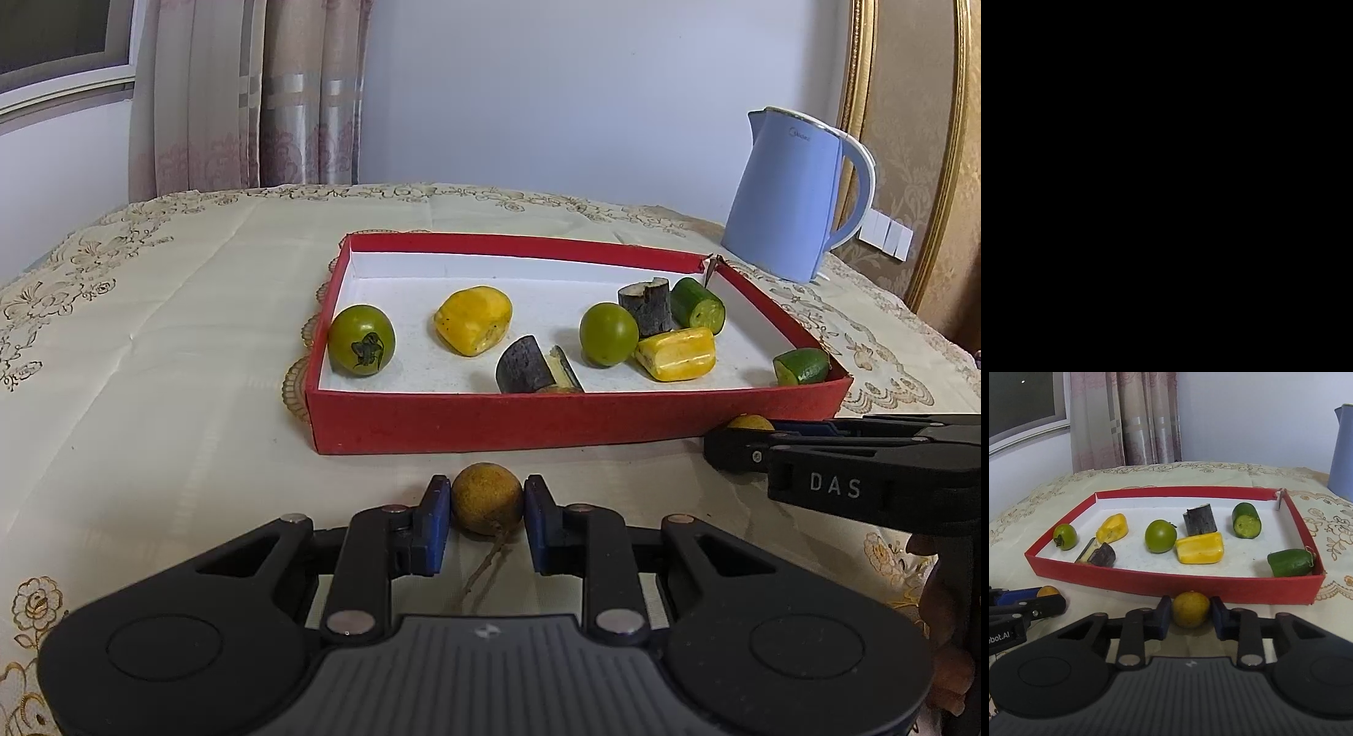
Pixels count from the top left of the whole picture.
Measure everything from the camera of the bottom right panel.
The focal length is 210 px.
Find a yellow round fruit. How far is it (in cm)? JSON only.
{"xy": [1191, 611], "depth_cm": 13.3}
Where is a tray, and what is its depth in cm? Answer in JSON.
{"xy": [1169, 582], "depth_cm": 16.3}
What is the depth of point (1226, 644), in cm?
14.1
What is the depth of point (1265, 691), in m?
0.043
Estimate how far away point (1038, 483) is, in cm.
76.5
